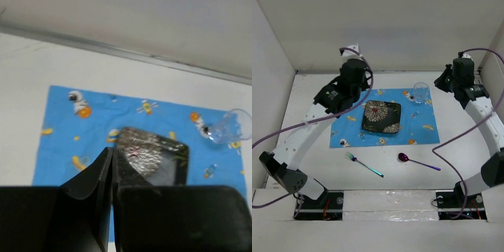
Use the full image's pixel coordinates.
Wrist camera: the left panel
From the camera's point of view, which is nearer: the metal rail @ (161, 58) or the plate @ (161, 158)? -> The plate
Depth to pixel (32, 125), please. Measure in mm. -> About 485 millimeters
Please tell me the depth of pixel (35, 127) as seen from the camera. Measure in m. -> About 0.485 meters
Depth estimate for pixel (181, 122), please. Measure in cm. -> About 58.2 centimeters
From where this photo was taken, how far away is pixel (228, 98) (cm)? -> About 65.3 centimeters
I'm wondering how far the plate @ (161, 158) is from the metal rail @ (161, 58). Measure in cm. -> About 31.2 centimeters
